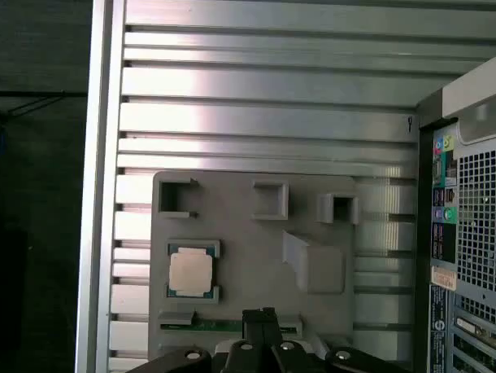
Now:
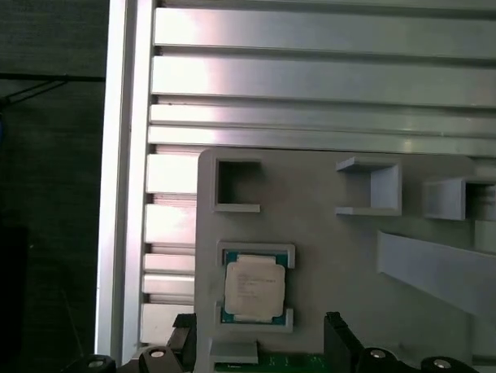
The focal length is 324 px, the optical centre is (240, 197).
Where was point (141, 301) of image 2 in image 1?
[112, 283]
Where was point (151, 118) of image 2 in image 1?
[120, 148]
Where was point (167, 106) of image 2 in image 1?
[131, 139]
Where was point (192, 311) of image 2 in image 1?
[149, 289]
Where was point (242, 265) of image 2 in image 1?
[182, 255]
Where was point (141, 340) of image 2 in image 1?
[111, 311]
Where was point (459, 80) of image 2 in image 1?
[346, 120]
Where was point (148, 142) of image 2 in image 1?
[117, 166]
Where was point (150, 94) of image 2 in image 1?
[119, 130]
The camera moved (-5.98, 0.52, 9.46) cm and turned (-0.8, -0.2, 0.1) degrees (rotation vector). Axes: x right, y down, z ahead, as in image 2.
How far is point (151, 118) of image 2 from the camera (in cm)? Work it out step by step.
Same point in image 1: (120, 148)
Lens distortion: small
With the camera's turn undone = (120, 148) rotated by (0.8, 0.2, -0.1) degrees = (121, 144)
Parallax in x = 121 − 151 = -30 px
Pixels from centre = 121 − 240 = -119 px
Depth = (focal length × move right − pixels from centre × move ahead) ÷ parallax = (324 × (-5.98) − (-119) × 9.46) ÷ (-30) = (-1937.52 − (-1125.74)) ÷ (-30) = -811.78 ÷ (-30) = 27.1 cm
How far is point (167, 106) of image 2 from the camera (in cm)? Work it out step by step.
Same point in image 1: (131, 139)
Lens distortion: small
With the camera's turn undone = (131, 139) rotated by (0.8, 0.2, -0.1) degrees = (132, 135)
Parallax in x = 132 − 167 = -35 px
Pixels from centre = 132 − 240 = -108 px
Depth = (focal length × move right − pixels from centre × move ahead) ÷ parallax = (324 × (-5.98) − (-108) × 9.46) ÷ (-35) = (-1937.52 − (-1021.68)) ÷ (-35) = -915.84 ÷ (-35) = 26.2 cm
